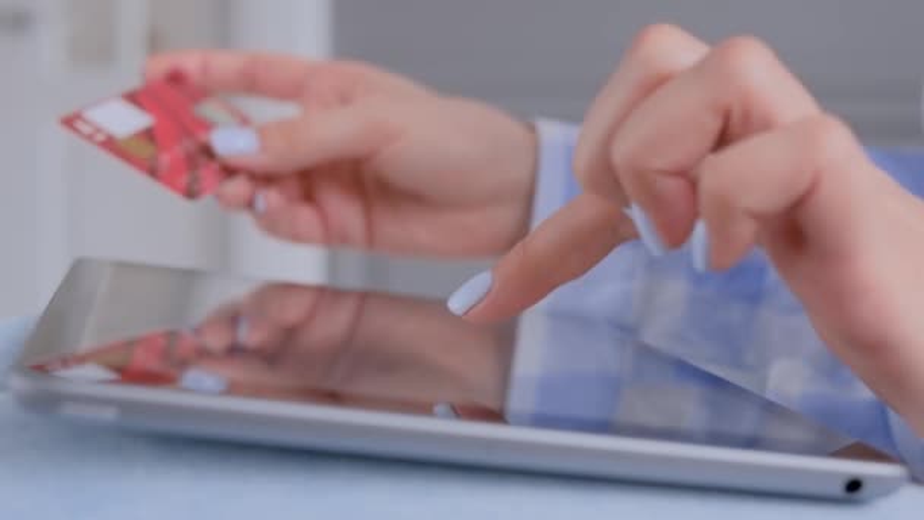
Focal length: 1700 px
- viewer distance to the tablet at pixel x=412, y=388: 45.6 centimeters
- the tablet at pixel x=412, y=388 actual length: 23.5 centimeters
